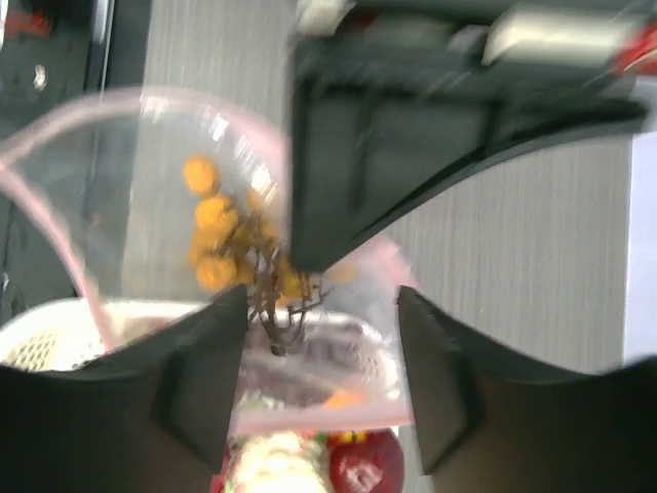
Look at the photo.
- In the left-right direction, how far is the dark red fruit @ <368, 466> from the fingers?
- right 35 mm
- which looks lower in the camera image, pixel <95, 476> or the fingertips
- pixel <95, 476>
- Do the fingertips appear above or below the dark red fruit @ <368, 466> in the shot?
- above
